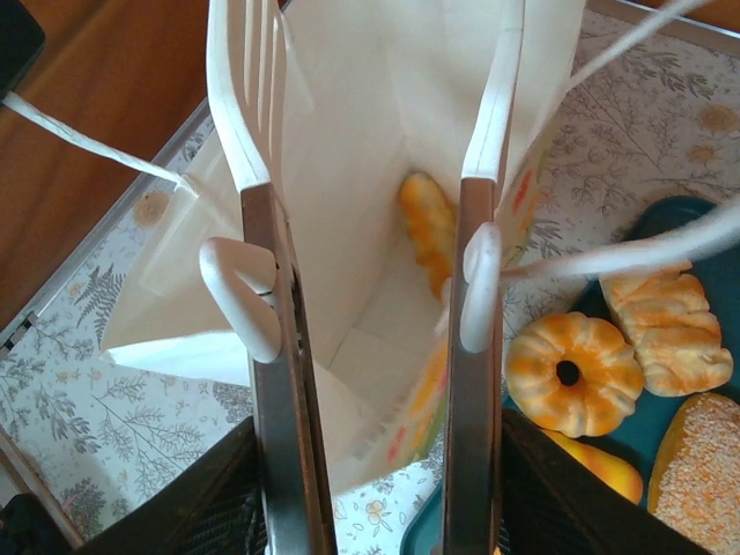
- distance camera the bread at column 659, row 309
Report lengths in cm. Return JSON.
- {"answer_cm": 30.6}
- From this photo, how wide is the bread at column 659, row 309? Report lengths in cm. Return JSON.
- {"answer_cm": 5.6}
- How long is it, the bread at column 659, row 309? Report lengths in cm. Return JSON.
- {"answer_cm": 8.4}
